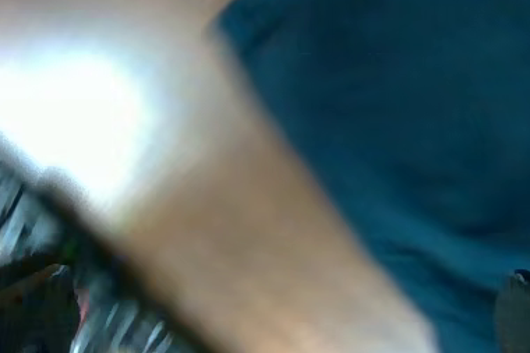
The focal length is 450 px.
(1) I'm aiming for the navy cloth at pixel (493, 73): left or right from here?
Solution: right
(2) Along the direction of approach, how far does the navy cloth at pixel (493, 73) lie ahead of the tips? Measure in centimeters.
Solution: 23.7 cm
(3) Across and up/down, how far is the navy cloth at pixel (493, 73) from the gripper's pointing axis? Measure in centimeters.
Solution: 14.6 cm right, 2.8 cm down
